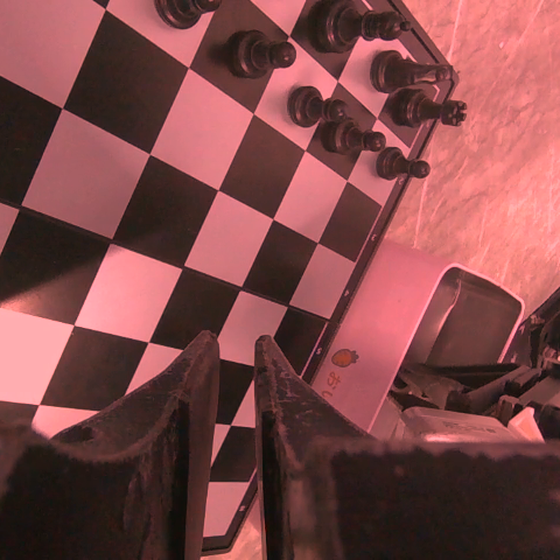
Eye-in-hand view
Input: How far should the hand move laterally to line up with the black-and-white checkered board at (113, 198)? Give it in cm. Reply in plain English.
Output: From here, 4.2 cm left.
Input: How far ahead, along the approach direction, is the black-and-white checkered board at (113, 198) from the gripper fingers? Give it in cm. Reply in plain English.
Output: 4.7 cm from the fingertips.
